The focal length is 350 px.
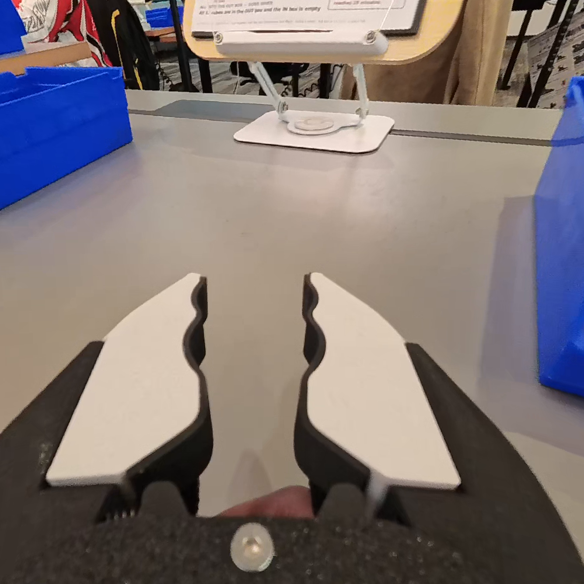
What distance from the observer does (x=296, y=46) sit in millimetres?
422

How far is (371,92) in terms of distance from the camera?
1707 millimetres

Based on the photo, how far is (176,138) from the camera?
57.9 centimetres

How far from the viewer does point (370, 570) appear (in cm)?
4.7

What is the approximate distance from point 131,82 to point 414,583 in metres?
1.773

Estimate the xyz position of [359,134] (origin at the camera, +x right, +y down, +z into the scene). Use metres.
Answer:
(0.095, -0.234, 0.548)

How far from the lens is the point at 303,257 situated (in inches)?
12.49

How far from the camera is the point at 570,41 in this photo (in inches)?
74.37

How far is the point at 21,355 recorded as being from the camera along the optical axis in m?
0.228

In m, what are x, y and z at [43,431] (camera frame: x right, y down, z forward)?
(-0.049, 0.027, 0.063)

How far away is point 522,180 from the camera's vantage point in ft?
1.403

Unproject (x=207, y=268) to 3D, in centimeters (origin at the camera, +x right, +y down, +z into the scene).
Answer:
(-7.7, -2.0, 30.5)

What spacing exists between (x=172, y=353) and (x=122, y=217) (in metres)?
0.348

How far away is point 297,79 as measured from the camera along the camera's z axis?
2493mm
